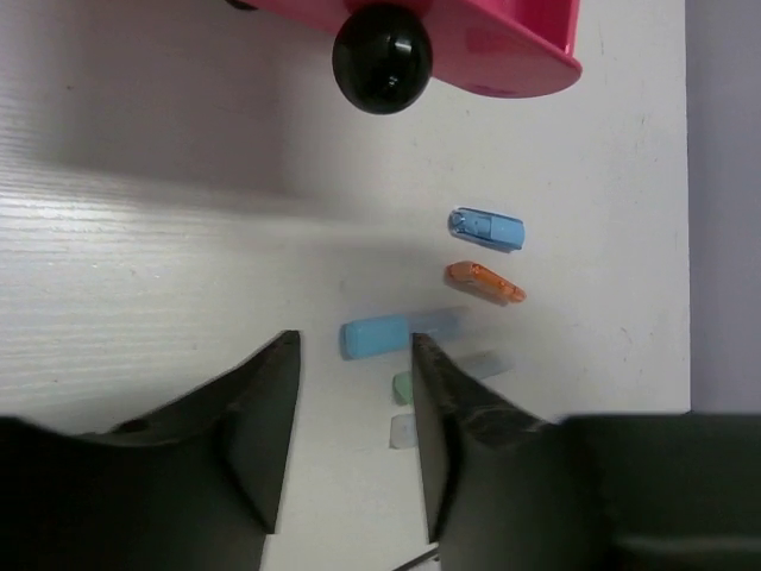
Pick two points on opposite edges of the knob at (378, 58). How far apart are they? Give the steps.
True span ≈ 3.0 cm
Edge pixels: (332, 58), (432, 58)
Apparent span = 432 - 332 = 100 px
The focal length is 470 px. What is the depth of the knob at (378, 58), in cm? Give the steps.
Depth = focal length · true span / apparent span = 470 · 3.0 / 100 = 14.1 cm
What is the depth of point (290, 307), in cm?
27.7
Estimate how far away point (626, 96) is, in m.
0.566
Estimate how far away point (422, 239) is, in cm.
34.6
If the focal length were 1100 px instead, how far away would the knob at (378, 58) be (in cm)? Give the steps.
Depth = focal length · true span / apparent span = 1100 · 3.0 / 100 = 33.0 cm
